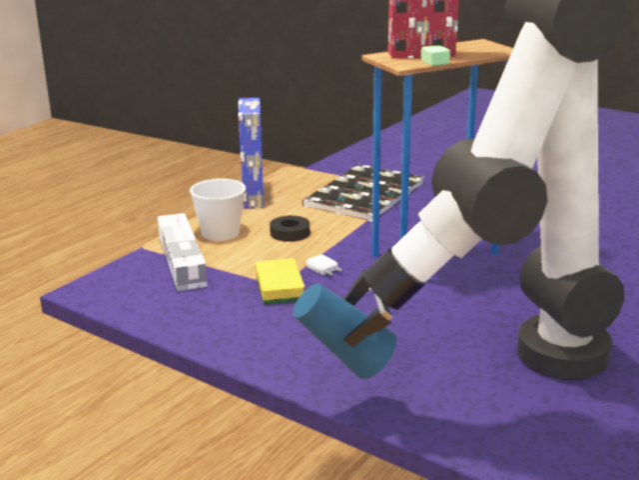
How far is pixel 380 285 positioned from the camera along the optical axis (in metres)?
0.97

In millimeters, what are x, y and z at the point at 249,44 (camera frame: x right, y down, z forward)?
(-341, -946, 4338)

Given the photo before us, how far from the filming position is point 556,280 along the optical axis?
1.07 metres

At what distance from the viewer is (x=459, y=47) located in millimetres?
1323

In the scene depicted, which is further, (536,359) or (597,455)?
(536,359)

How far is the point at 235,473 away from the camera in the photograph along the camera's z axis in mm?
2344

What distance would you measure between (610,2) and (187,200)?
3282mm

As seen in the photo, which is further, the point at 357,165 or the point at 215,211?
the point at 357,165

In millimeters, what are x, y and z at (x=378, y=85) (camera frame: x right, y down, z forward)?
(86, -224, 1300)

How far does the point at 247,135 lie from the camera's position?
1541 millimetres

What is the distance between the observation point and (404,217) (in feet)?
4.29

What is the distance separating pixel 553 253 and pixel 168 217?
0.67 metres

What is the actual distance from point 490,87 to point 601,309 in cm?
283.5

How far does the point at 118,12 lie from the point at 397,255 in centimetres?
407.5

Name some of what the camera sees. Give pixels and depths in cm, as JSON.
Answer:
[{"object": "sponge", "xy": [279, 281], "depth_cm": 128.9}, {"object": "plug", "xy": [322, 265], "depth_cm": 135.8}]

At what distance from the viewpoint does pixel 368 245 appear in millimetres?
1455

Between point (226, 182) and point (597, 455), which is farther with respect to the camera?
point (226, 182)

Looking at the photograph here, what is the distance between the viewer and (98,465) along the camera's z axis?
238.0 cm
